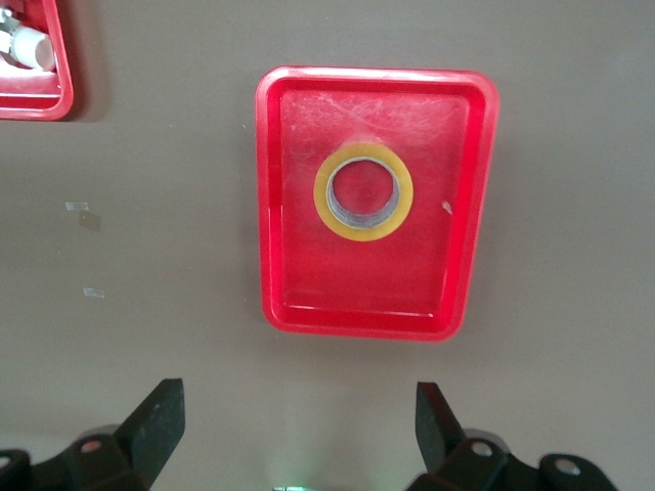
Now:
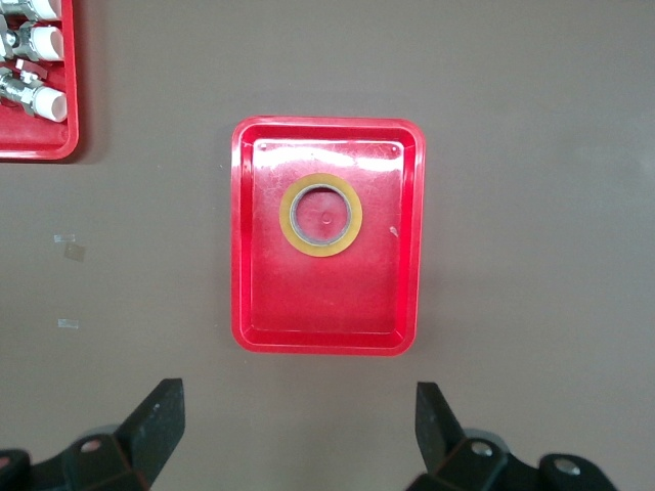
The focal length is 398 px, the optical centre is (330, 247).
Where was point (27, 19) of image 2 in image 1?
out of view
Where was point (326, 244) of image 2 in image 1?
[369, 227]
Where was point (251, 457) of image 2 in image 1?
[284, 421]
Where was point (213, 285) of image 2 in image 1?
[240, 261]
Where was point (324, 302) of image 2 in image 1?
[363, 282]
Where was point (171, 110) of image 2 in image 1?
[180, 55]
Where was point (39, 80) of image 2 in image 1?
[14, 17]
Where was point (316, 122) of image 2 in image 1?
[361, 74]
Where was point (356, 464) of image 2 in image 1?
[389, 433]
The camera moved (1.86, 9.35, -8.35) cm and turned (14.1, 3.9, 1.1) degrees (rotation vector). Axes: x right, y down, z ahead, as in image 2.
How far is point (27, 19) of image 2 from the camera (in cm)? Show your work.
Match in image 1: out of view, so can't triangulate
Depth ~ 53.2 cm
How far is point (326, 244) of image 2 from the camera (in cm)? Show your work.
Match in image 1: (369, 227)
Lens distortion: small
With the camera's turn undone = (369, 227) rotated by (-14.1, -3.9, -1.1) degrees = (343, 325)
Disparity in y = 325 - 244 = 81 px
Pixels from centre = 325 - 247 = 78 px
Depth = (focal length * move down - pixels from centre * move ahead) / disparity = (398 * 9.35 - 78 * (-8.35)) / 81 = (3721.3 - (-651.3)) / 81 = 4372.6 / 81 = 54.0 cm
